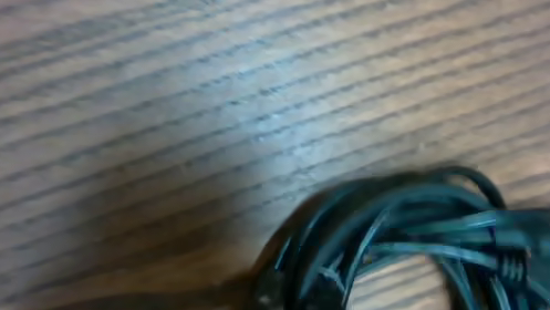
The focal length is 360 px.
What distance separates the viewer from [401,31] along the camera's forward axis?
129 millimetres

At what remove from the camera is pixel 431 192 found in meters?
0.114

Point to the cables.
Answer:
(446, 251)

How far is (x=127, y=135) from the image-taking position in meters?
0.111

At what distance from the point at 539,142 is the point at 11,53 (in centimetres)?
18.5

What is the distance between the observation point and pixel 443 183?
0.116 meters

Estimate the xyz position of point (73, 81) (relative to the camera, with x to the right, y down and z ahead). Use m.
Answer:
(-0.059, -0.022, 0.110)

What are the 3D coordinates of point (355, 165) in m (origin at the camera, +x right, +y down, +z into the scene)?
(0.028, 0.004, 0.123)

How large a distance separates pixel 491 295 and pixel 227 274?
0.090 metres

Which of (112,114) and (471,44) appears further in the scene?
(471,44)

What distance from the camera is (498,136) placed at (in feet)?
0.436

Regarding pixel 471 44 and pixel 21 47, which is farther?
pixel 471 44

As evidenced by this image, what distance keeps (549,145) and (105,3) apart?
0.169m

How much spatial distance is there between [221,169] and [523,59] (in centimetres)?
12.6

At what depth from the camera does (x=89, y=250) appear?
0.355 ft

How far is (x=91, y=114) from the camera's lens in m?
0.110

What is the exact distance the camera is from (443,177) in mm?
127
